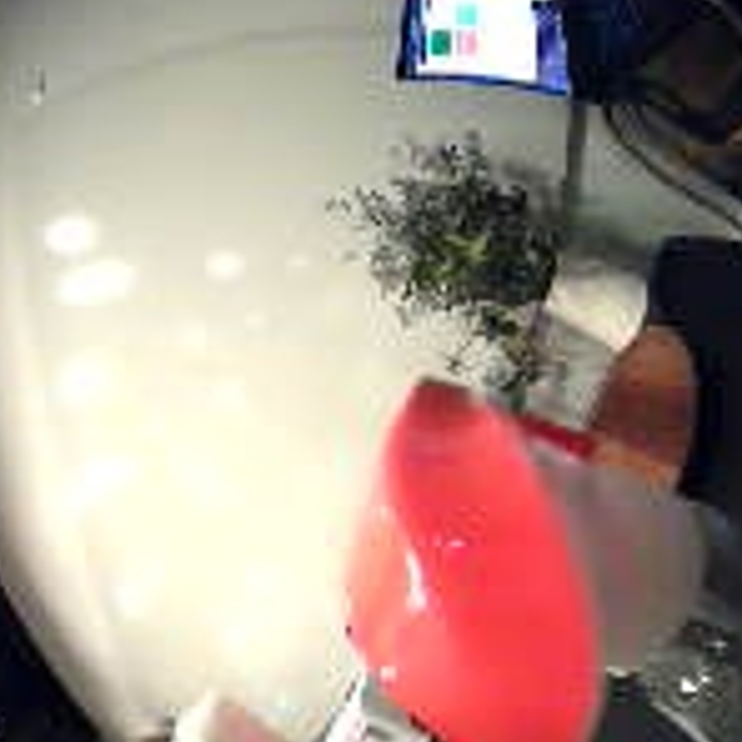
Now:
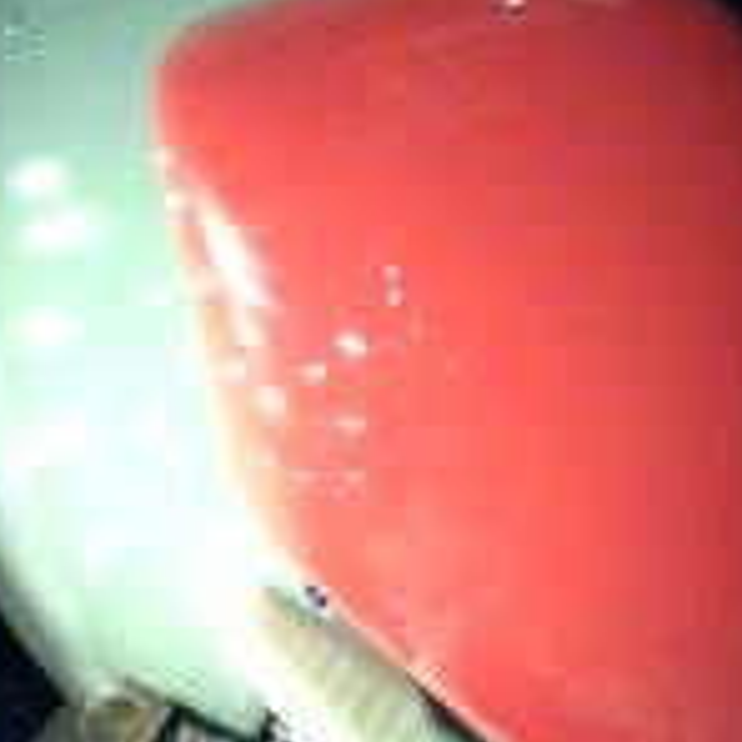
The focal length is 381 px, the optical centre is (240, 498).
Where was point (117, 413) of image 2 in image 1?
[161, 464]
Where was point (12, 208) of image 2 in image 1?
[51, 261]
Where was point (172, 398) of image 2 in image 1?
[215, 451]
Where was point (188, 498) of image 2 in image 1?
[230, 544]
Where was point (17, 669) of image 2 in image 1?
[55, 706]
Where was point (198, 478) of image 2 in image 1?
[240, 525]
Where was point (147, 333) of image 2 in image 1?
[189, 390]
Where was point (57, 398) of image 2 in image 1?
[102, 450]
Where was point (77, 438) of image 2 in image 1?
[122, 487]
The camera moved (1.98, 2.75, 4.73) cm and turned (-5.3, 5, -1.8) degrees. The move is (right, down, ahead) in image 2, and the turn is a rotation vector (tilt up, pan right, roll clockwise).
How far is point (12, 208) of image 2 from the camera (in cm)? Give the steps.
Same point in image 1: (51, 261)
Lens distortion: too large to triangulate
Estimated depth ≈ 75.6 cm
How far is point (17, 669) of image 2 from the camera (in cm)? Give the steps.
Same point in image 1: (55, 706)
Lens distortion: too large to triangulate
Estimated depth ≈ 503.5 cm
